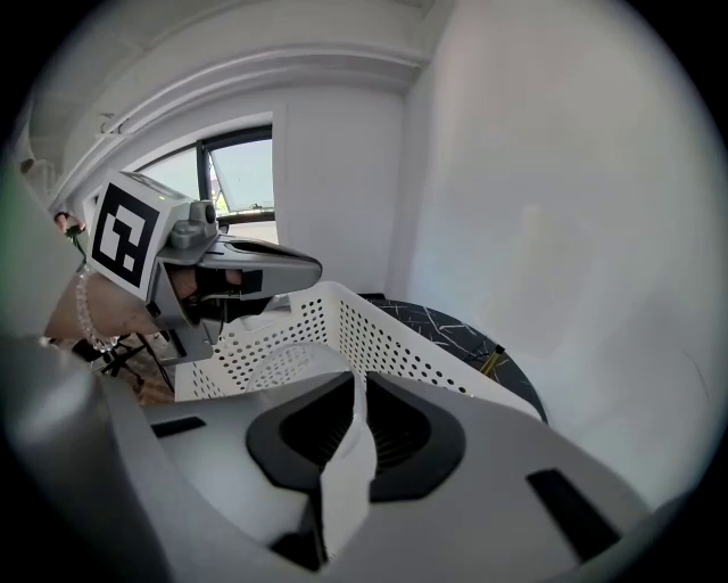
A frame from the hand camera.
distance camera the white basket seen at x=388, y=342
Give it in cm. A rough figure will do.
24 centimeters
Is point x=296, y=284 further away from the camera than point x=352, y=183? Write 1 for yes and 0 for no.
0
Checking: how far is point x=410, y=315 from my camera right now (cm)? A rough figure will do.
58 centimeters
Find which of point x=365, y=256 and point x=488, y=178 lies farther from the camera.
Point x=365, y=256
